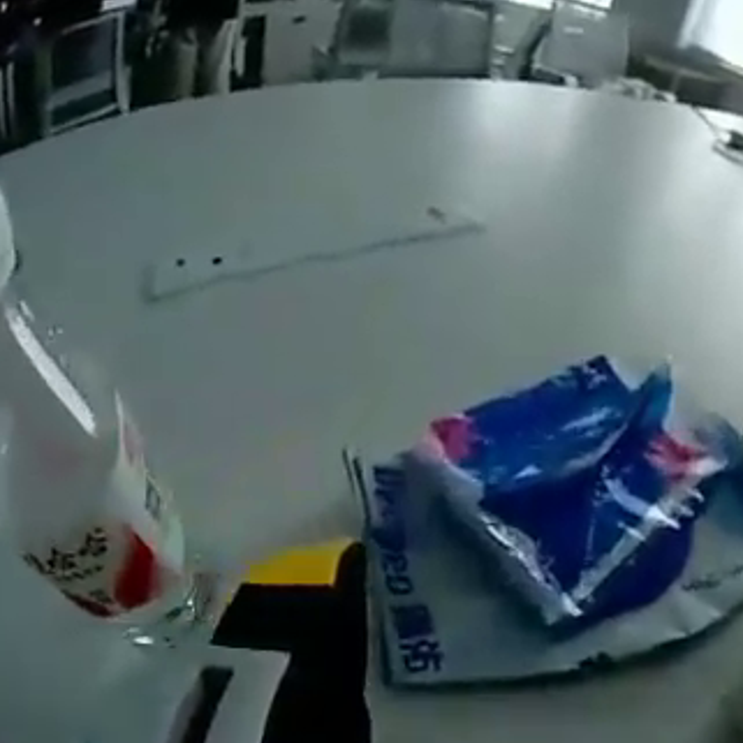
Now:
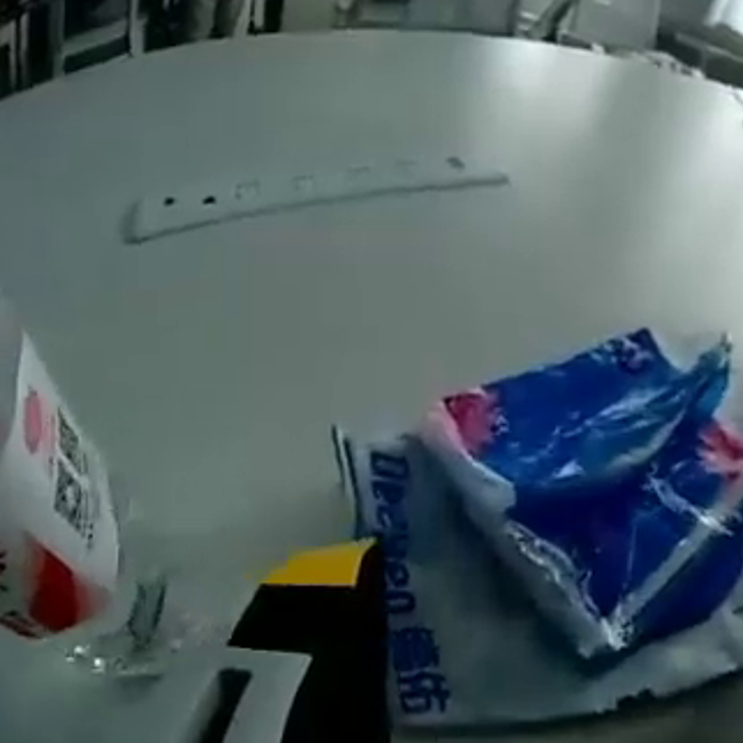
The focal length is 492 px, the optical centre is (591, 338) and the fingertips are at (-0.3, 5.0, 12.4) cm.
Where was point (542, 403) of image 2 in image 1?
[513, 422]
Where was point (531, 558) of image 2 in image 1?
[502, 543]
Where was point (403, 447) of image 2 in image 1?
[400, 463]
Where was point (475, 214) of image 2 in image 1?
[458, 259]
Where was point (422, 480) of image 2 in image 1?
[415, 486]
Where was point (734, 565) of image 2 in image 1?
[682, 550]
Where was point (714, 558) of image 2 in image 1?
[662, 545]
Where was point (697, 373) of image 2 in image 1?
[643, 391]
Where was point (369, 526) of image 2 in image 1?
[374, 524]
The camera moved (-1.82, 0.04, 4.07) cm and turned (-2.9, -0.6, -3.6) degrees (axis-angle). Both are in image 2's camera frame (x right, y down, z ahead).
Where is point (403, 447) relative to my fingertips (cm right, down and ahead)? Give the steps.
Match in image 1: (400, 463)
Lens distortion: too large to triangulate
Depth: about 16.2 cm
Right of the camera: about -6.6 cm
Down from the camera: about 3.9 cm
Offset = (right, down, depth) - fingertips = (-6.6, 3.9, 16.2) - (-0.3, 5.0, 12.4) = (-6.3, -1.1, 3.8) cm
Would the fingertips close on that exact spot? no
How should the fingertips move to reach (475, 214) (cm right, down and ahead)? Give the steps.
Match in image 1: (458, 259)
Lens distortion: too large to triangulate
Depth: about 32.1 cm
Right of the camera: about -7.9 cm
Down from the camera: about -8.5 cm
Offset = (right, down, depth) - fingertips = (-7.9, -8.5, 32.1) - (-0.3, 5.0, 12.4) = (-7.6, -13.5, 19.7) cm
Would the fingertips close on that exact spot? no
